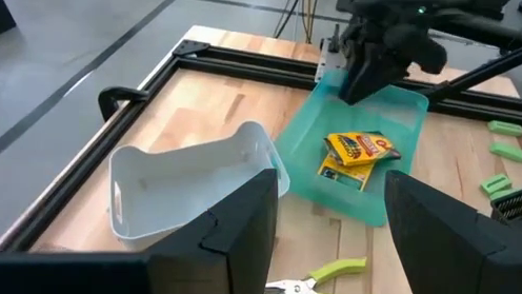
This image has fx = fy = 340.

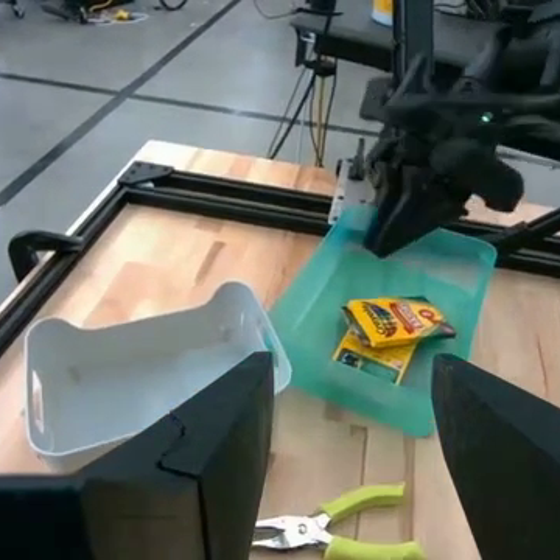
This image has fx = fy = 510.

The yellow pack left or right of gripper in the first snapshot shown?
Right.
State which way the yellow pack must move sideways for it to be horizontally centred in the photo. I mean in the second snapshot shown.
Left.
